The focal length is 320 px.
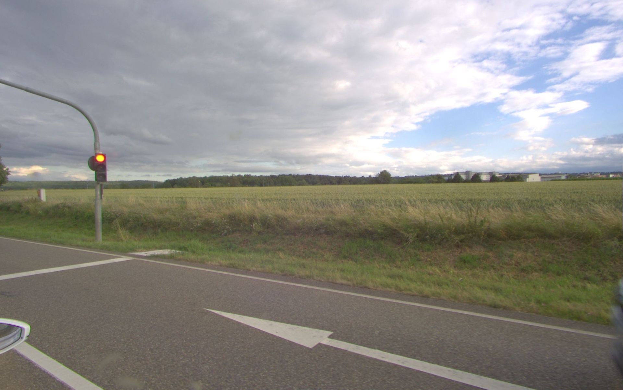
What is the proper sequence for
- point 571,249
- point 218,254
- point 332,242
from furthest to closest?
point 332,242 > point 218,254 > point 571,249

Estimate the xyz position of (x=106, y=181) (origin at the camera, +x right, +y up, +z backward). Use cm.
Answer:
(-840, 76, -1303)

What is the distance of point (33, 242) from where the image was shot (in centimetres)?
1227

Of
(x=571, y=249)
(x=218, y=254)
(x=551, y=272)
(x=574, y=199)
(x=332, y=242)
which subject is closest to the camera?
(x=551, y=272)

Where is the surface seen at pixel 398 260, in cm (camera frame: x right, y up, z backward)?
(238, -157, -877)

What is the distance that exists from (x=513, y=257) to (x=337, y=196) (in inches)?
540

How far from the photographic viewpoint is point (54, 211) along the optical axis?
75.5ft

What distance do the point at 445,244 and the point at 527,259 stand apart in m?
1.94

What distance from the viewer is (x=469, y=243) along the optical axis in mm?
8722

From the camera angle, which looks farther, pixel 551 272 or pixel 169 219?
pixel 169 219

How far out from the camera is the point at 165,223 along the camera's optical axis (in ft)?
50.9

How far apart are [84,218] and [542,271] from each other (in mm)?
24025

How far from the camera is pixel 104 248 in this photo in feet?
34.9

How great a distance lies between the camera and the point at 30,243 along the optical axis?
1193cm

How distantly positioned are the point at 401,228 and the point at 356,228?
1.52 metres

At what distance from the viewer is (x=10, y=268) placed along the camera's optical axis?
7.32 meters

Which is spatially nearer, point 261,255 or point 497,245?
point 497,245

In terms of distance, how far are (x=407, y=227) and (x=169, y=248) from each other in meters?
7.99

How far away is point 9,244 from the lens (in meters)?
11.7

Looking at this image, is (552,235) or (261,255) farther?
(261,255)

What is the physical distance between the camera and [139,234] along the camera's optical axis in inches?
623

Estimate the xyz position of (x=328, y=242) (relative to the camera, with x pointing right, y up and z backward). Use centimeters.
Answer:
(57, -132, -1064)

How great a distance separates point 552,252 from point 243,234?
32.5 ft
